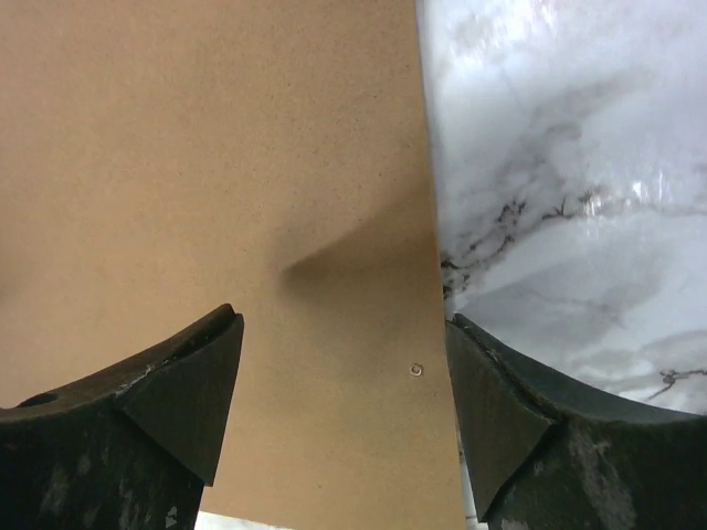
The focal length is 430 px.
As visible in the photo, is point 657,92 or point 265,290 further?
point 265,290

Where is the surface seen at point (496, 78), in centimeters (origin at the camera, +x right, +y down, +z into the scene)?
(4.0, -5.5, 12.4)

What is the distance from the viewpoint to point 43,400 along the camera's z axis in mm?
76

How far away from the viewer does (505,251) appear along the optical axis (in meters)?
0.141

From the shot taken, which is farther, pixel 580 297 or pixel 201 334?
pixel 580 297

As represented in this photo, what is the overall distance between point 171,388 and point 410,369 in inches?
3.68

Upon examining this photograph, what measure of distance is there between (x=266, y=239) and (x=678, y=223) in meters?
0.134

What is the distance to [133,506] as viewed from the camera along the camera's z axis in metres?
0.080

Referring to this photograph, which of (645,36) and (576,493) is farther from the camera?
(645,36)

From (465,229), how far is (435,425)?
0.080 meters

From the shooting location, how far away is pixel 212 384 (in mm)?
121

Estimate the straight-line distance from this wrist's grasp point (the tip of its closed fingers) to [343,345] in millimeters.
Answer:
26

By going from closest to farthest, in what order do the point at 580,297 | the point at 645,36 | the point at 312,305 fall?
the point at 645,36 → the point at 580,297 → the point at 312,305

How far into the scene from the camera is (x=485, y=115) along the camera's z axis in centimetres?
12.9

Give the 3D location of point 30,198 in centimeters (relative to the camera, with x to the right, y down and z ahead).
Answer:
(-14.9, -3.2, 19.6)

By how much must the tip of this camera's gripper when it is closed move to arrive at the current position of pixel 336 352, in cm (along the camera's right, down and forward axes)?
(-0.3, 1.5, 2.6)

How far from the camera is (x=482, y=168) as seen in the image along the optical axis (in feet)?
0.441

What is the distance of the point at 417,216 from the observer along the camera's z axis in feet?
0.478

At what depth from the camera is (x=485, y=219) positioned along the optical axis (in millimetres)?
140

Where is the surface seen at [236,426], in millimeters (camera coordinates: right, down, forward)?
(-58, 77, 209)

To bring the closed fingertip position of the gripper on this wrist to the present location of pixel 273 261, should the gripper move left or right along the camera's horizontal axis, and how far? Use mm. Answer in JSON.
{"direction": "left", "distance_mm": 27}

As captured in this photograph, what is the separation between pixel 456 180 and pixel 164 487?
0.114 meters

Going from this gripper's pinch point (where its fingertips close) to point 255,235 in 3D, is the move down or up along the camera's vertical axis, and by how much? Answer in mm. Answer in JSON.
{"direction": "up", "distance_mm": 32}

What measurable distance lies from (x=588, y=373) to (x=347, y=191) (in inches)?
4.09

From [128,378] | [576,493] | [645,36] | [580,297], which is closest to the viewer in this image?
[576,493]

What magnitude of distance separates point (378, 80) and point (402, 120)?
14mm

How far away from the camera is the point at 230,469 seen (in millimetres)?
222
